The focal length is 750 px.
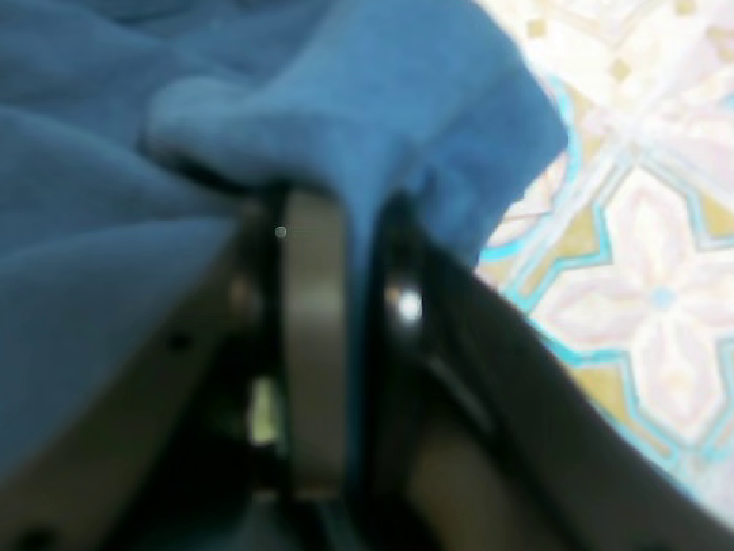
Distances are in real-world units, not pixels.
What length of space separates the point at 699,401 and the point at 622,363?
0.03 metres

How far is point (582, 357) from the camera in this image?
258 mm

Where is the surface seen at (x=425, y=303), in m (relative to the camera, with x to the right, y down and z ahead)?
(0.007, 0.004, 0.094)

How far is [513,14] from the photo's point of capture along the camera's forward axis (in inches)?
11.18

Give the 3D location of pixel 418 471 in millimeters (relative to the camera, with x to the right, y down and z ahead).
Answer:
(7, 25, 96)

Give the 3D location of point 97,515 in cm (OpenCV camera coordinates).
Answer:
(-2.2, 2.0, 6.0)

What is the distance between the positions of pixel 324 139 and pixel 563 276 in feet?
0.55

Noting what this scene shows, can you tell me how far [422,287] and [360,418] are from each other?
20 mm

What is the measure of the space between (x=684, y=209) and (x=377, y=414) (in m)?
0.20

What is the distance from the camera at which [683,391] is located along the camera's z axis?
25.3cm

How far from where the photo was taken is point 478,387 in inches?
3.11

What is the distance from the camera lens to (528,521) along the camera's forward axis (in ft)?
0.22

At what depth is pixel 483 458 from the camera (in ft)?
0.25

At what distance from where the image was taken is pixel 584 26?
28.0 centimetres

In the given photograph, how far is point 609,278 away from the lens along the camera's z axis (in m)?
0.26

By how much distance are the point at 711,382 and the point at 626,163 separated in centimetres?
8.1

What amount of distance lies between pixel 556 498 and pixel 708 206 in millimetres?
229

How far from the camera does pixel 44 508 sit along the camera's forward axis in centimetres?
6.0
